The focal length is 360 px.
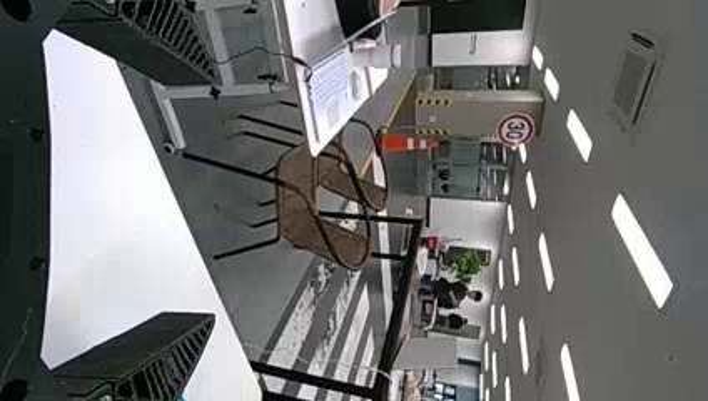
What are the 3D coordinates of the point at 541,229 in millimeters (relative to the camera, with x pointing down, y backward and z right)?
(600, -7042, 3669)

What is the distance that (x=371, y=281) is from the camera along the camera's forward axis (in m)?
5.295

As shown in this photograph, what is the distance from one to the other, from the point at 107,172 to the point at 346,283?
3769 mm

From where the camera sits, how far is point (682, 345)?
256.3cm

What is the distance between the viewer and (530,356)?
6712 millimetres

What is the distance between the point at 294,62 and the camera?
3.319ft

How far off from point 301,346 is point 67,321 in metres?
2.780

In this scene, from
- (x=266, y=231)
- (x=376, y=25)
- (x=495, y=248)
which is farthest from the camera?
(x=495, y=248)

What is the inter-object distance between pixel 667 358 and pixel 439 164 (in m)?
8.820

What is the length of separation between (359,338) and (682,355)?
3296 millimetres

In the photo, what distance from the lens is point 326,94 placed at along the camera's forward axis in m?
1.230

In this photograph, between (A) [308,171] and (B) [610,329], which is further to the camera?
(B) [610,329]

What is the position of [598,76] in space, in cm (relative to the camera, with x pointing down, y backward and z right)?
(-156.7, -454.8, 310.3)

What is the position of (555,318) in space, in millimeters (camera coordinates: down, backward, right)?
(1902, -5716, 3200)

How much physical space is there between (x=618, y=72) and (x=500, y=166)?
23.872 feet

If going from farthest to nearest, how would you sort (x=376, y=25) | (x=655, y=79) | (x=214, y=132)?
(x=655, y=79)
(x=214, y=132)
(x=376, y=25)

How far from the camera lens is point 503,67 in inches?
374.53

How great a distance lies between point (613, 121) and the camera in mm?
3989

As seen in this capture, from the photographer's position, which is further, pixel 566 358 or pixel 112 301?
pixel 566 358

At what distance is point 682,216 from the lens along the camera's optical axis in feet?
8.744

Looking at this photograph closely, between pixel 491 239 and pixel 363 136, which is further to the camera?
pixel 491 239

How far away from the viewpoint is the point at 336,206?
11.922 feet

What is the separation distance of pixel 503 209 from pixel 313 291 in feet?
28.811
